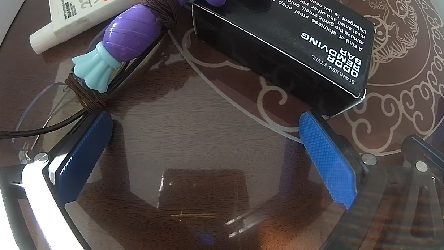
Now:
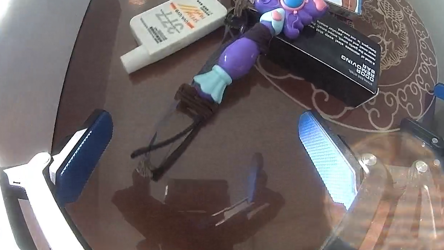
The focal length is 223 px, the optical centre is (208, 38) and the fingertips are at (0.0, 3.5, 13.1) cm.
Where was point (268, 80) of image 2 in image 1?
[193, 68]
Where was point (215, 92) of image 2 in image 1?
[90, 76]
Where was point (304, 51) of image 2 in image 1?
[235, 24]
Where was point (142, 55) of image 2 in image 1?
[48, 33]
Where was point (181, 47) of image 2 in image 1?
[94, 24]
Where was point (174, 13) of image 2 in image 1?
out of view
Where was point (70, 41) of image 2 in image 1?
[5, 23]
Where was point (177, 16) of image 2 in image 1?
out of view
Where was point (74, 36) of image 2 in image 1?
[11, 18]
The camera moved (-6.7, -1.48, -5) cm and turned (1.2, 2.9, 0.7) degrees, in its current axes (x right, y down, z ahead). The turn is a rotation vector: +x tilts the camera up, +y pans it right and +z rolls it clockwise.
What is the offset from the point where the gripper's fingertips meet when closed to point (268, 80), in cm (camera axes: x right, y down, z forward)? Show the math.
Match in image 1: (193, 68)
Lens distortion: small
Corrected for the turn = (193, 68) rotated by (-1.2, -2.9, -0.7) degrees = (182, 73)
Disparity in x = 182 - 268 = -86 px
Pixels from centre = 182 - 208 = -26 px
Depth = (focal length * move right - pixels from centre * move ahead) / disparity = (223 * (-6.7) - (-26) * (-5)) / (-86) = (-1494.1 - 130) / (-86) = -1624.1 / (-86) = 18.9 cm
Right of the camera ≈ 5.3 cm
Down from the camera ≈ 3.6 cm
Offset = (right, down, depth) - fingertips = (5.3, 3.6, 18.9) - (0.0, 3.5, 13.1) = (5.3, 0.1, 5.8) cm
Between the fingers? no
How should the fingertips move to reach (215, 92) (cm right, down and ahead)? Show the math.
Match in image 1: (90, 76)
Lens distortion: large, but it mostly cancels out here
Corrected for the turn = (90, 76) rotated by (-1.2, -2.9, -0.7) degrees = (75, 84)
Disparity in x = 75 - 215 = -140 px
Pixels from centre = 75 - 208 = -133 px
Depth = (focal length * move right - pixels from centre * move ahead) / disparity = (223 * (-6.7) - (-133) * (-5)) / (-140) = (-1494.1 - 665) / (-140) = -2159.1 / (-140) = 15.4 cm
Right of the camera = (x - centre x) * depth / focal length = (215 - 208) * 15.4 / 223 = 0.5 cm
Down from the camera = (y - centre y) * depth / focal length = (92 - 38) * 15.4 / 223 = 3.7 cm
Offset = (right, down, depth) - fingertips = (0.5, 3.7, 15.4) - (0.0, 3.5, 13.1) = (0.5, 0.2, 2.3) cm
Between the fingers? no
